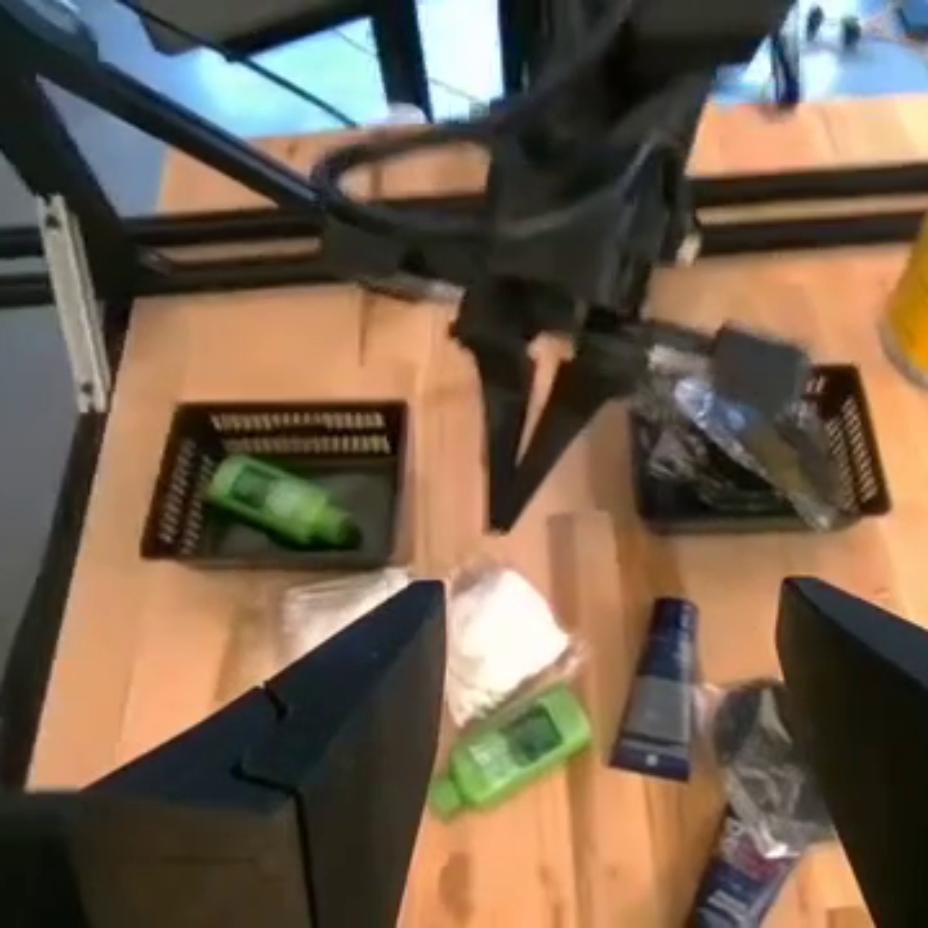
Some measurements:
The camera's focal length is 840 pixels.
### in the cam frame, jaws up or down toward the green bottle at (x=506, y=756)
Move down in the image.

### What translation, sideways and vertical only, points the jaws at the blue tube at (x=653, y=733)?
Adjust 5.0 cm right and 25.8 cm down.

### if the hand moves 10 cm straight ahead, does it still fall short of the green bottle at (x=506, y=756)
Yes.

